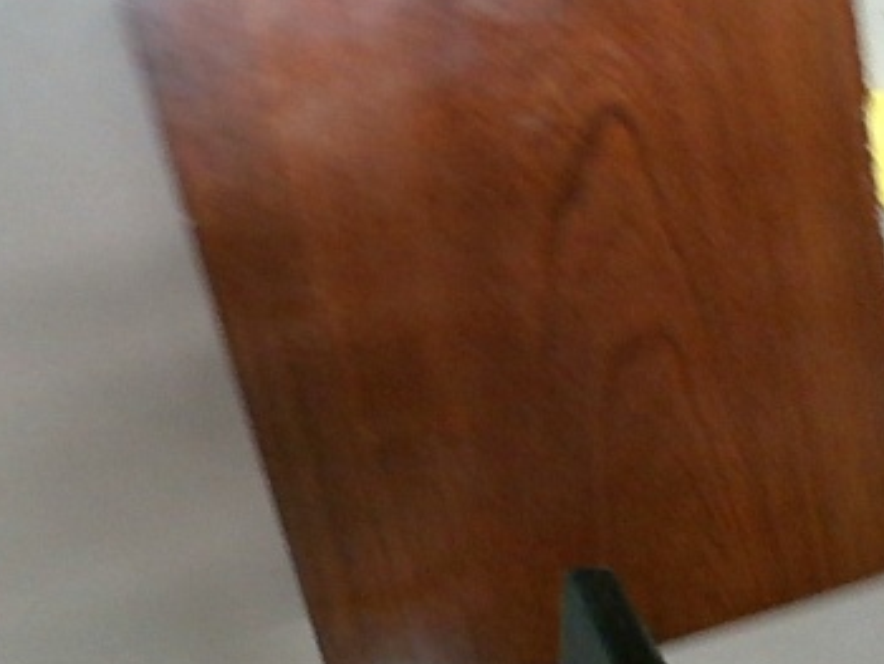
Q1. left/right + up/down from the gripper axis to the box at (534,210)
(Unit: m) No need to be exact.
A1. To line the gripper up with the box at (534,210) in its own frame, it should move 0.08 metres to the right and 0.05 metres up.

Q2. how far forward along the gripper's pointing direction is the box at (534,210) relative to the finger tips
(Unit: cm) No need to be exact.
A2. Roughly 20 centimetres ahead of the tips.

